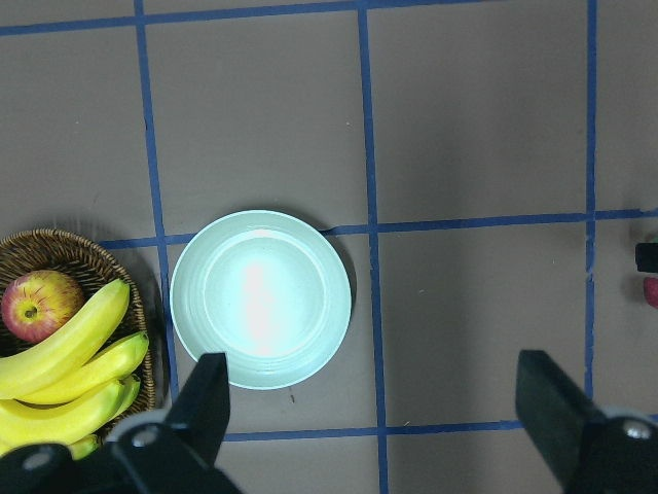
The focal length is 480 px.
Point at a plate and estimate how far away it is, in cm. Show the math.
Pixel: (261, 295)
Opposite edges: (184, 249), (337, 347)
Size in the image = sqrt((337 - 184)**2 + (347 - 249)**2) = 182 px
Real size ~ 19.8 cm
Depth = focal length * real size / size in the image = 480 * 19.8 / 182 = 52.2 cm
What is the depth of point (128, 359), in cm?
48.8
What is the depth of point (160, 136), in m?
0.525
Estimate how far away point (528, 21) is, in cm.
50.5
